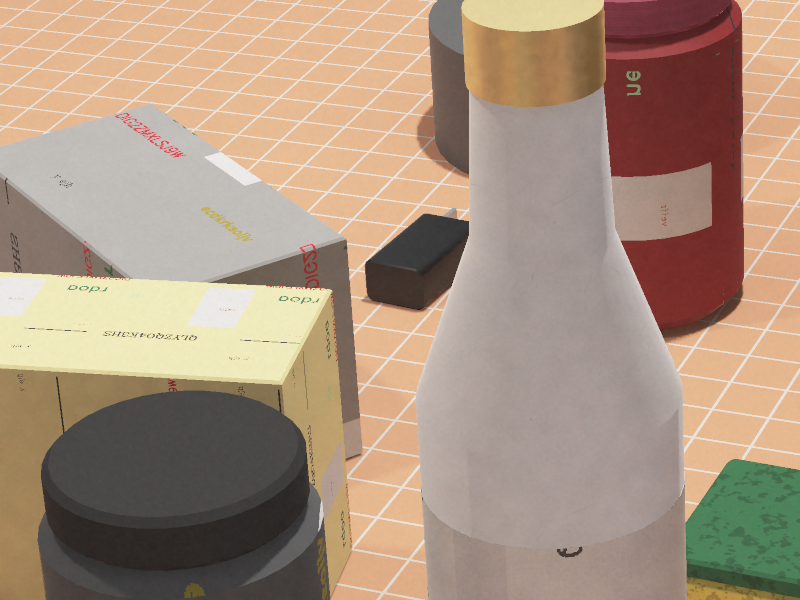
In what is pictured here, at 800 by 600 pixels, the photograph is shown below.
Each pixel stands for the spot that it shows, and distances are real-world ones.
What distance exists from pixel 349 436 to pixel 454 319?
0.887 ft

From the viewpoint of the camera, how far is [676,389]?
2.171ft

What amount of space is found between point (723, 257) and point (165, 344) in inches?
9.47

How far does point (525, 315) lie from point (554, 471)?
35mm

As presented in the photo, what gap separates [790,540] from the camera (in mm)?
820

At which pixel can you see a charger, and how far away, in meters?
[418, 261], 1.006 meters

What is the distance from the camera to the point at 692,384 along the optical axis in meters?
0.952

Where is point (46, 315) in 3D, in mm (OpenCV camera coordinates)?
(-98, 4, 831)

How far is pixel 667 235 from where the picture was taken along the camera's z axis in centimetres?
96.3

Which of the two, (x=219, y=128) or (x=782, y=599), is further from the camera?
(x=219, y=128)

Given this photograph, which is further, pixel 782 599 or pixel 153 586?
pixel 782 599

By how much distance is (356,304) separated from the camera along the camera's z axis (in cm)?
101.5

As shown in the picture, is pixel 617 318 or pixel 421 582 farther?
pixel 421 582

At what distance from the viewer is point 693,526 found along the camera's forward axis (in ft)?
2.721

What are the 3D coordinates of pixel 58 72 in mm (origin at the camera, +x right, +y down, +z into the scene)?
(-139, -93, 1215)

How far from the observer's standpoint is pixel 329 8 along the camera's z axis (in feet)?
4.133

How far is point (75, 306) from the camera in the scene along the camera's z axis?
0.835 meters

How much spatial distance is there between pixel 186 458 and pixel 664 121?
27.4 cm
